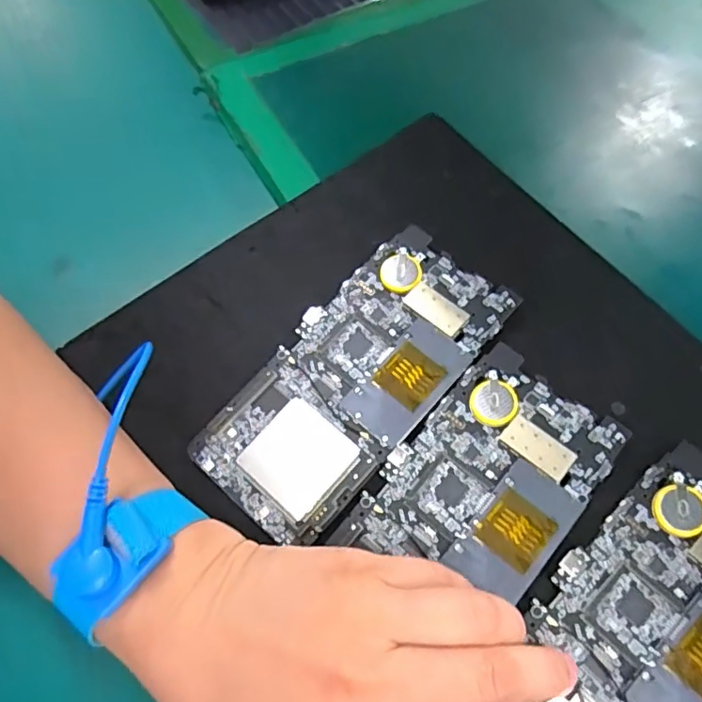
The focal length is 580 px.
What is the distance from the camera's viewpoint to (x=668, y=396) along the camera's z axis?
0.838 feet

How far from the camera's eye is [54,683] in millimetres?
232

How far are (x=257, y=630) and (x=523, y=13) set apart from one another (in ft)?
1.51

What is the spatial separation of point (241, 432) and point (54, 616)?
0.11 meters

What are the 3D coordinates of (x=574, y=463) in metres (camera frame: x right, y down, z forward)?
(0.094, 0.048, 0.240)

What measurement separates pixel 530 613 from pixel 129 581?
150 mm

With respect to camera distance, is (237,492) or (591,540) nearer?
(591,540)

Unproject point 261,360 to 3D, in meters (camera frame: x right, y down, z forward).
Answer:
(-0.043, 0.005, 0.278)

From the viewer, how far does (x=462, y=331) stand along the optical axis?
0.888ft

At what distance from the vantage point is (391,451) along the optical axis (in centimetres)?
25.0

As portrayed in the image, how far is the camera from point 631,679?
0.21 metres

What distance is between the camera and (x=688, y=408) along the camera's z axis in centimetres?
24.8

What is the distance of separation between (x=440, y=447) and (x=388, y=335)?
0.194 ft

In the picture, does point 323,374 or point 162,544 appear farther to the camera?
point 323,374

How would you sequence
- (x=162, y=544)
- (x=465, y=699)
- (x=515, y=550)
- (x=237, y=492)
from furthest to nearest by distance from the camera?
(x=237, y=492) → (x=515, y=550) → (x=162, y=544) → (x=465, y=699)

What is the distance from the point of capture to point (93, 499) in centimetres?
19.6

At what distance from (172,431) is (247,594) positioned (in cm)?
9.8

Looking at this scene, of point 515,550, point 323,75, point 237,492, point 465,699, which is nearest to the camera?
point 465,699

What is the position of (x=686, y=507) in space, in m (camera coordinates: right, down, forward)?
(0.134, 0.063, 0.225)

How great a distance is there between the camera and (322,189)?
327 millimetres

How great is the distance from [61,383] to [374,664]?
170 mm

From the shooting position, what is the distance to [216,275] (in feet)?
1.01

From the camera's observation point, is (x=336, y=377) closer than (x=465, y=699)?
No
